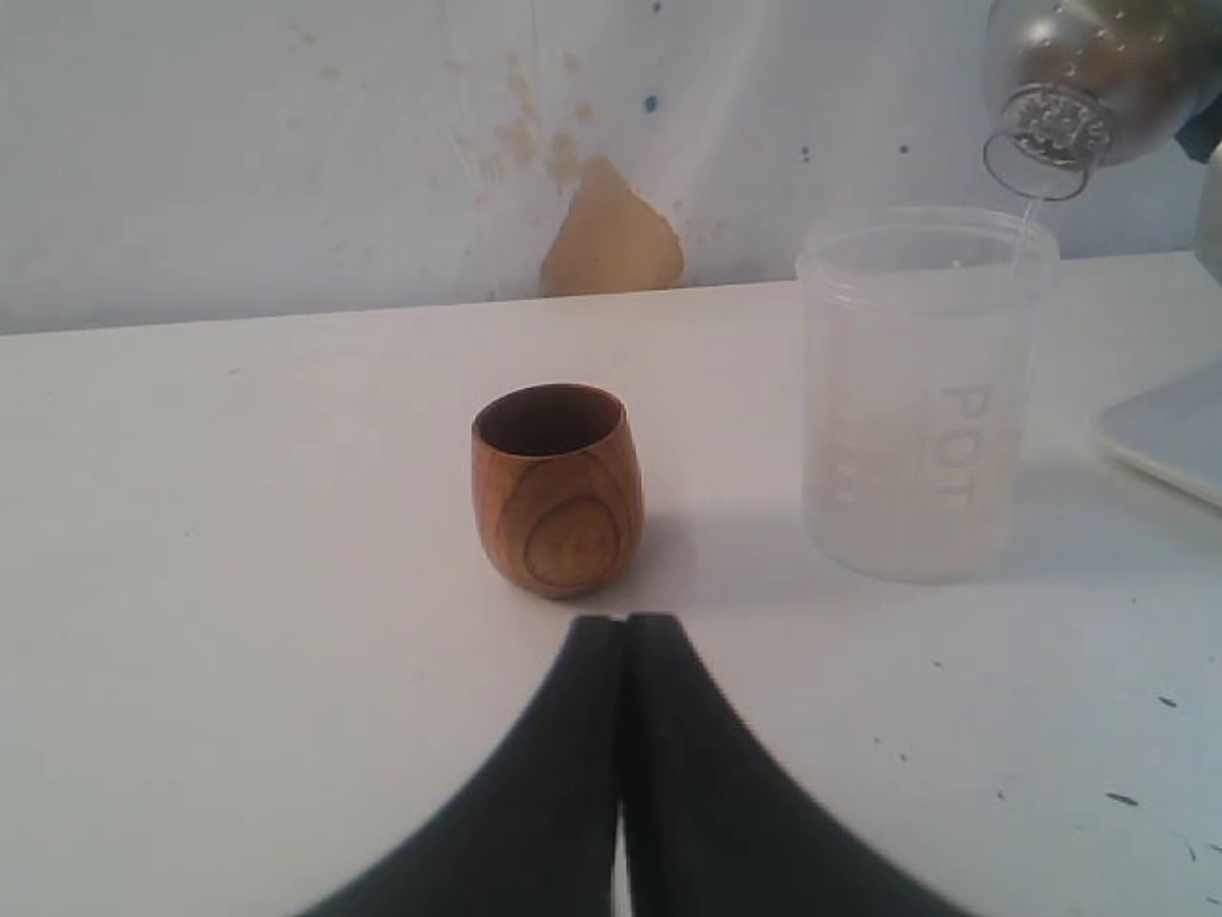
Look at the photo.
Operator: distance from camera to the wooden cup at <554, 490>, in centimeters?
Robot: 37.3 centimeters
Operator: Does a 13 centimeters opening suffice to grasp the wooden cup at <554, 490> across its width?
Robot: yep
